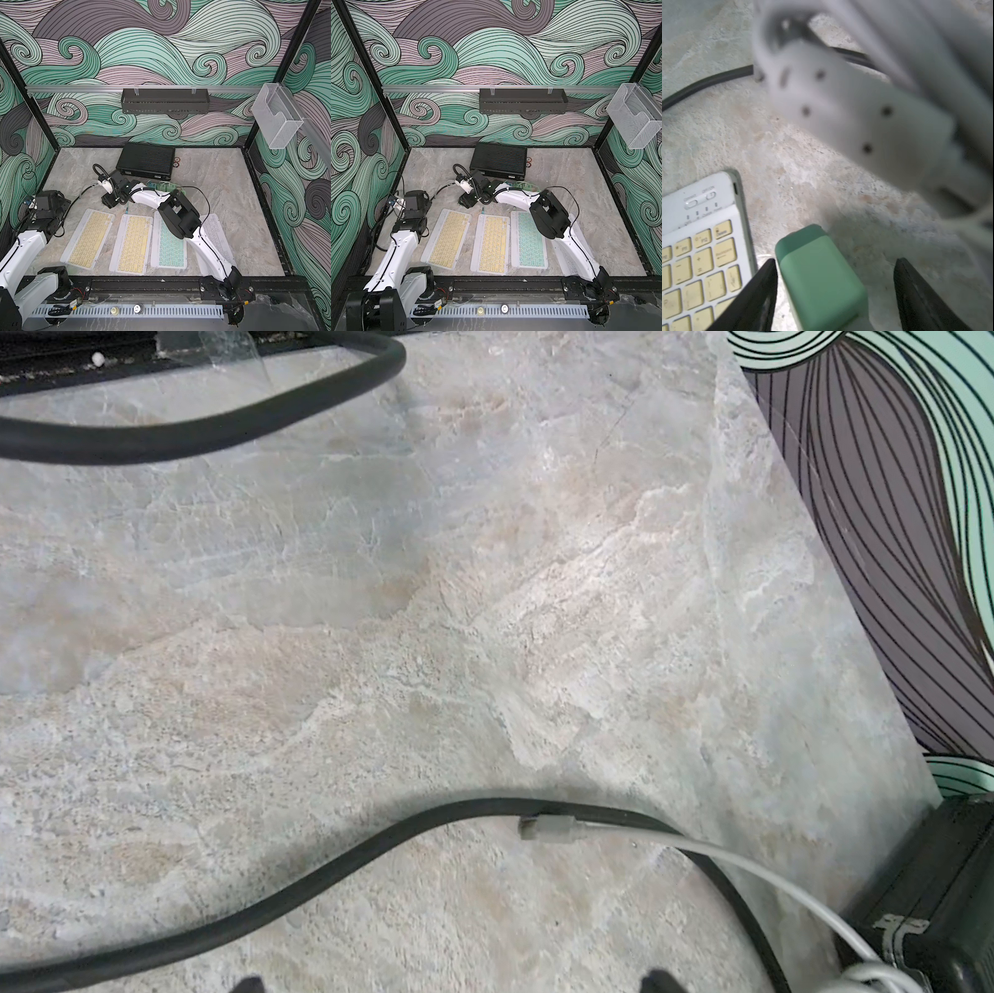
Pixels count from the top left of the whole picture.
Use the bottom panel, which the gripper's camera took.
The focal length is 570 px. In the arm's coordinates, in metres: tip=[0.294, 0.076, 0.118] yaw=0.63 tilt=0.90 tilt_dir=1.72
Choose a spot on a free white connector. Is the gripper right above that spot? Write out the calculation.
Free white connector: pixel (551, 828)
Spot straight below the gripper: (284, 923)
Error right in the image: about 0.113 m
Error up in the image: about 0.031 m
Image right, in the arm's axes = (cos(yaw), sin(yaw)) = (cos(0.63), sin(0.63)) = (0.808, 0.589)
Image up, in the arm's axes = (-sin(yaw), cos(yaw)) = (-0.589, 0.808)
Move = error right * image right + error up * image up = 0.113 * (0.808, 0.589) + 0.031 * (-0.589, 0.808) = (0.073, 0.092) m
New position = tip + move = (0.294, 0.076) + (0.073, 0.092) = (0.367, 0.168) m
Length of the move = sqrt(0.073^2 + 0.092^2) = 0.117 m
Lined up (within 0.02 m)? 0.117 >= 0.02, so no
